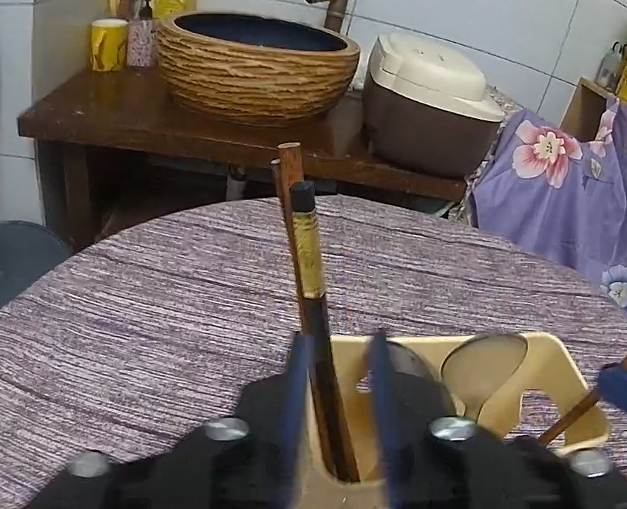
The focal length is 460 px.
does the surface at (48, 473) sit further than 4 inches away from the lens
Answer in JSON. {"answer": true}
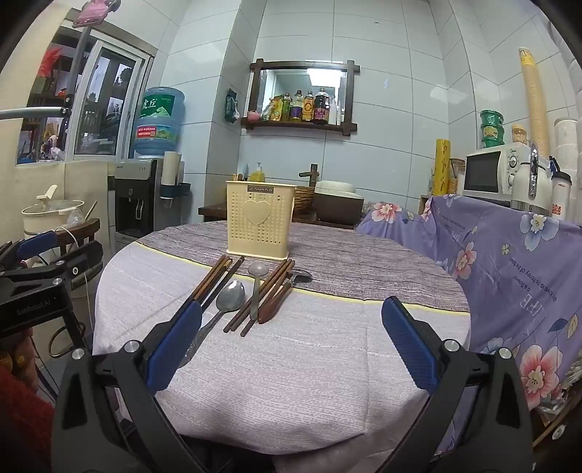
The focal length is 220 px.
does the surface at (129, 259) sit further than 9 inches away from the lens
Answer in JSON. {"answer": true}
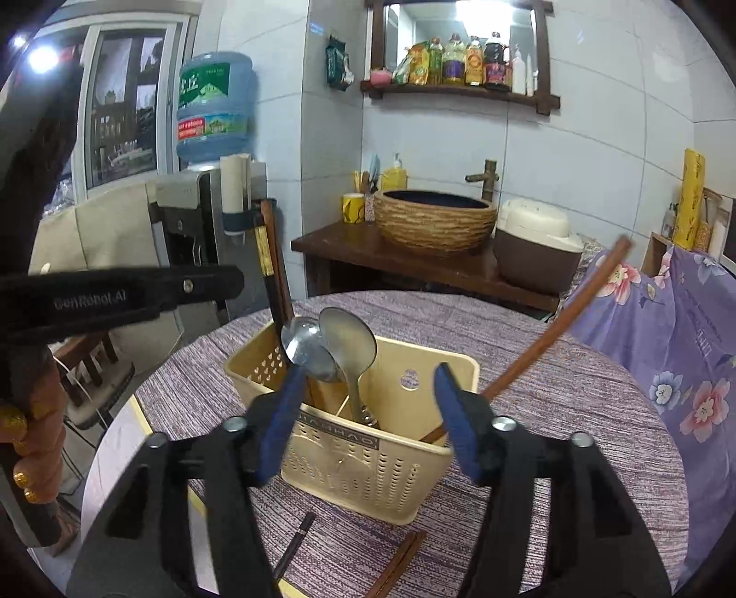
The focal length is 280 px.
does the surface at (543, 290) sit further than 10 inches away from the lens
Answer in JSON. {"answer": true}
